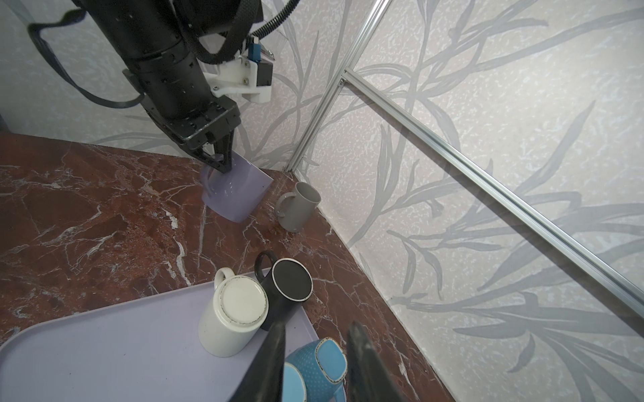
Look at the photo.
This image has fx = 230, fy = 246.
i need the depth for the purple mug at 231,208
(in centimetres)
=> 34.9 cm.
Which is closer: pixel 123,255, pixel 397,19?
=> Pixel 123,255.
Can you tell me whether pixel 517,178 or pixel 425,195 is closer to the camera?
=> Pixel 517,178.
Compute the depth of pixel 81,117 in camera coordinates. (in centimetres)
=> 50.2 cm.
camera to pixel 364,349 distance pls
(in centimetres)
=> 7.4 cm.
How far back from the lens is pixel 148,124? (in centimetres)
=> 57.9 cm.
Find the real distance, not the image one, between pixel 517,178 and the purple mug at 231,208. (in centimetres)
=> 59.3 cm.
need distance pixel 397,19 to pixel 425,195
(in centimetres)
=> 49.4 cm.
